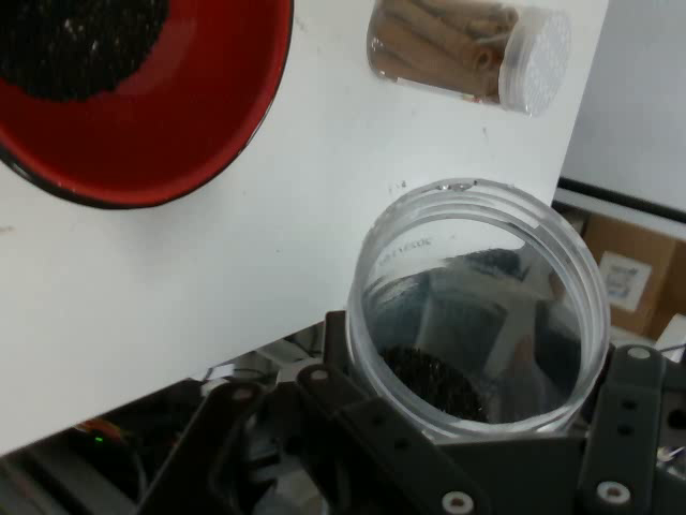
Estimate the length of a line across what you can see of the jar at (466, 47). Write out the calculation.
Actual span ≈ 13.2 cm
Endpoints: (369, 28), (565, 67)
Apparent span = √((565 − 369)² + (67 − 28)²) = 200 px
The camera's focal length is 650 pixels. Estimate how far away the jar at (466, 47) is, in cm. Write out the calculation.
Distance = focal length × actual span ÷ apparent span = 650 × 13.2 ÷ 200 = 42.9 cm
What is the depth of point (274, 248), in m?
0.441
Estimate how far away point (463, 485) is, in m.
0.095
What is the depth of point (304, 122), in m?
0.423
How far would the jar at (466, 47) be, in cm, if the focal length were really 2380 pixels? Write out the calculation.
Distance = focal length × actual span ÷ apparent span = 2380 × 13.2 ÷ 200 = 157.1 cm
